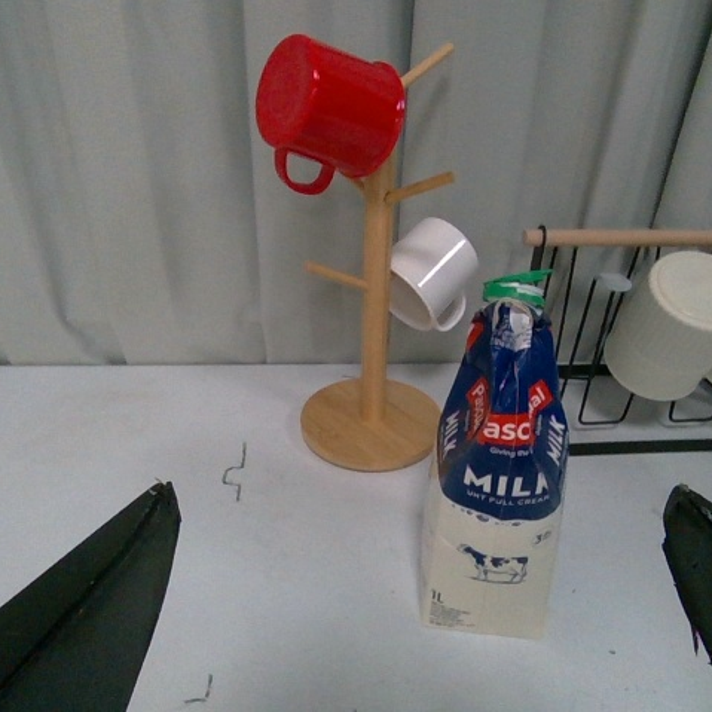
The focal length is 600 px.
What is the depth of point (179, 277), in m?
0.550
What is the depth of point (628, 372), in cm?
47.9
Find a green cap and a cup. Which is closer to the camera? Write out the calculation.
Green cap: pixel (516, 287), depth ≈ 29.3 cm
Cup: pixel (434, 259), depth ≈ 47.2 cm
Comparison: 29.3 < 47.2
Answer: green cap
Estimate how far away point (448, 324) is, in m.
0.517
